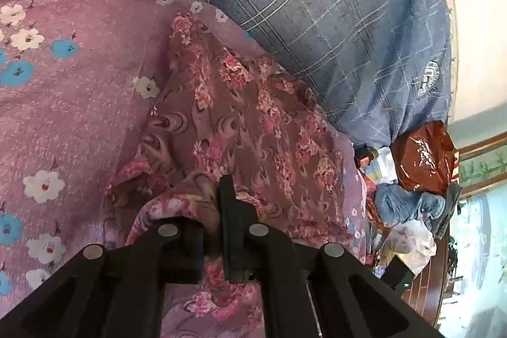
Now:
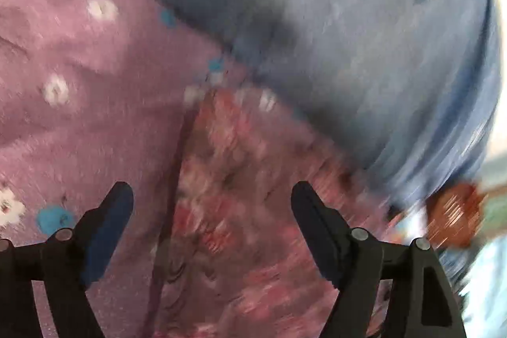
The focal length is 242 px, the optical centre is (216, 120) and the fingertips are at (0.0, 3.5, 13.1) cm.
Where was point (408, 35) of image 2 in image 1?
out of view
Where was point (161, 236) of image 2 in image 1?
[141, 73]
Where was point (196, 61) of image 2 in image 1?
out of view
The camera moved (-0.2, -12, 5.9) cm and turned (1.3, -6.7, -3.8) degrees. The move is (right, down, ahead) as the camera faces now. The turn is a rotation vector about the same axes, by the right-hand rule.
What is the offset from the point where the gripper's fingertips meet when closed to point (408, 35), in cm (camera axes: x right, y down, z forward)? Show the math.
Same point in image 1: out of view, so can't triangulate
Depth by eye ≈ 19.0 cm
Right of the camera ≈ 21.2 cm
Down from the camera ≈ -9.4 cm
Offset = (right, down, depth) - fingertips = (21.2, -9.4, 19.0) - (0.0, 3.5, 13.1) = (21.2, -12.9, 5.9) cm
Would the fingertips close on that exact spot? no
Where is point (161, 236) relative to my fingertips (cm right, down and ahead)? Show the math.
Same point in image 1: (141, 73)
Lens distortion: too large to triangulate
Depth by eye ≈ 15.1 cm
Right of the camera ≈ -3.8 cm
Down from the camera ≈ 8.0 cm
Offset = (right, down, depth) - fingertips = (-3.8, 8.0, 15.1) - (0.0, 3.5, 13.1) = (-3.8, 4.5, 2.0) cm
Would the fingertips close on that exact spot? no
